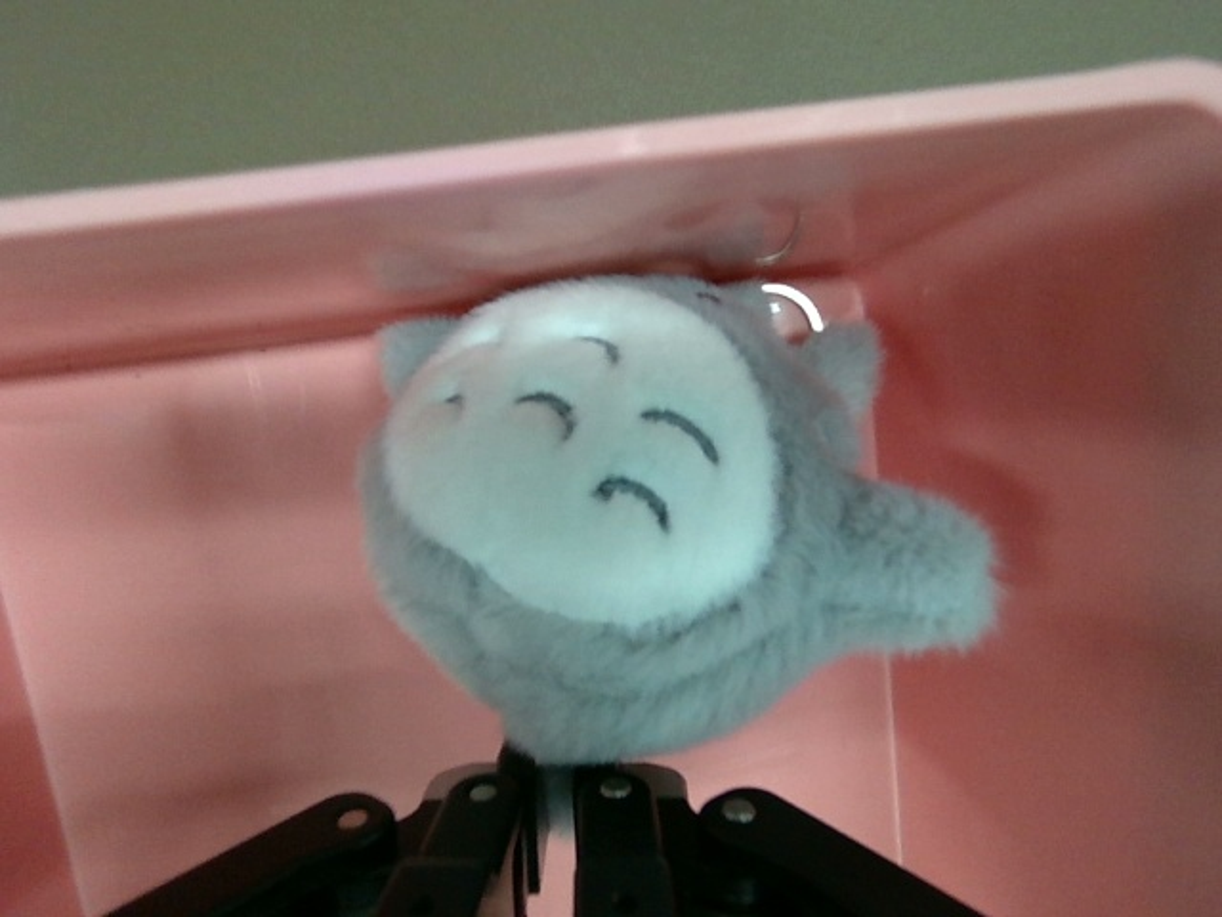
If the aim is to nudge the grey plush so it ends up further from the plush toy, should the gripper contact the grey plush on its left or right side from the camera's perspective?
left
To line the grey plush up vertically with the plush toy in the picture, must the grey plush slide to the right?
no
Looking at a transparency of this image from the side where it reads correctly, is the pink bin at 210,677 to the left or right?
left
